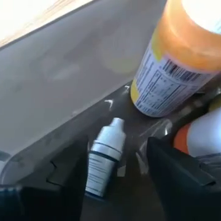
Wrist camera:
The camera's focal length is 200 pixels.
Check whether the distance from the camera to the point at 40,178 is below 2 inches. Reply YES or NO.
NO
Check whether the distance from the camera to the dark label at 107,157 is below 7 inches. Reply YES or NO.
YES
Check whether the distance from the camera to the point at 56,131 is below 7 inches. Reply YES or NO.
YES
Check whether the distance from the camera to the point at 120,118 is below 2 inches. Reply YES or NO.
NO
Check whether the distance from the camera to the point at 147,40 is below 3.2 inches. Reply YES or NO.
NO
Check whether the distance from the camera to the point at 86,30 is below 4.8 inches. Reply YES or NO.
NO
